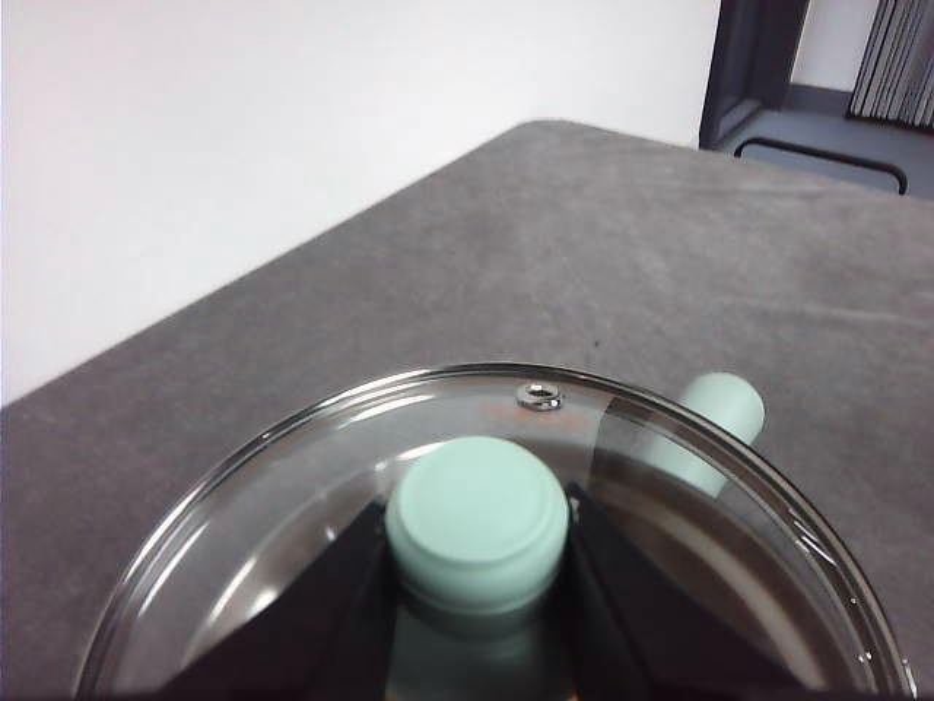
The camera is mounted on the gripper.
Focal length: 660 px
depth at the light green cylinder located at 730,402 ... 0.256 m
